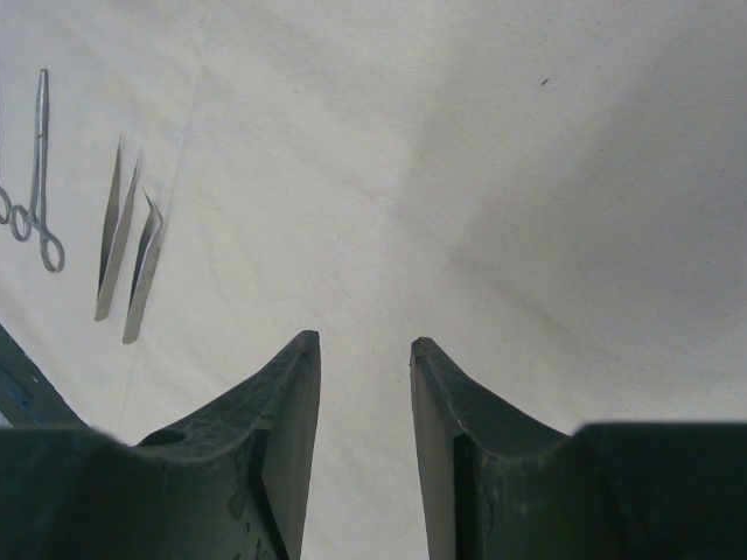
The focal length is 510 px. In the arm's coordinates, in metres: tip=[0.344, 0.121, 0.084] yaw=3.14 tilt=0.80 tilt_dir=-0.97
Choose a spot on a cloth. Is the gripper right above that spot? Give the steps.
Cloth: pixel (549, 183)
Where the gripper would land: (450, 294)
Offset right in the image ≈ 0.036 m
Offset up in the image ≈ 0.045 m
Image right, in the arm's axes = (cos(yaw), sin(yaw)) = (cos(3.14), sin(3.14)) = (-1.000, 0.002)
Image up, in the arm's axes = (-sin(yaw), cos(yaw)) = (-0.002, -1.000)
Move = offset right × image right + offset up × image up = 0.036 × (-1.000, 0.002) + 0.045 × (-0.002, -1.000) = (-0.036, -0.045) m
New position = tip + move = (0.344, 0.121) + (-0.036, -0.045) = (0.308, 0.076) m
Length of the move = √((-0.036)² + (-0.045)²) = 0.058 m
Lined up (within 0.02 m)? 0.058 ≥ 0.02, so no
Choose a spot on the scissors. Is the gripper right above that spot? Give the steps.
Scissors: pixel (30, 216)
Where the gripper would land: (450, 294)
Offset right in the image ≈ -0.330 m
Offset up in the image ≈ 0.014 m
Image right, in the arm's axes = (cos(yaw), sin(yaw)) = (cos(3.14), sin(3.14)) = (-1.000, 0.002)
Image up, in the arm's axes = (-sin(yaw), cos(yaw)) = (-0.002, -1.000)
Move = offset right × image right + offset up × image up = -0.330 × (-1.000, 0.002) + 0.014 × (-0.002, -1.000) = (0.330, -0.015) m
New position = tip + move = (0.344, 0.121) + (0.330, -0.015) = (0.674, 0.106) m
Length of the move = √(0.330² + (-0.015)²) = 0.330 m
Lined up (within 0.02 m)? 0.330 ≥ 0.02, so no
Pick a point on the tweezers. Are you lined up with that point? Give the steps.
Tweezers: pixel (147, 257)
Where the gripper would land: (450, 294)
Offset right in the image ≈ -0.197 m
Offset up in the image ≈ -0.003 m
Image right, in the arm's axes = (cos(yaw), sin(yaw)) = (cos(3.14), sin(3.14)) = (-1.000, 0.002)
Image up, in the arm's axes = (-sin(yaw), cos(yaw)) = (-0.002, -1.000)
Move = offset right × image right + offset up × image up = -0.197 × (-1.000, 0.002) + (-0.003) × (-0.002, -1.000) = (0.197, 0.003) m
New position = tip + move = (0.344, 0.121) + (0.197, 0.003) = (0.541, 0.124) m
Length of the move = √(0.197² + 0.003²) = 0.197 m
Lined up (within 0.02 m)? 0.197 ≥ 0.02, so no
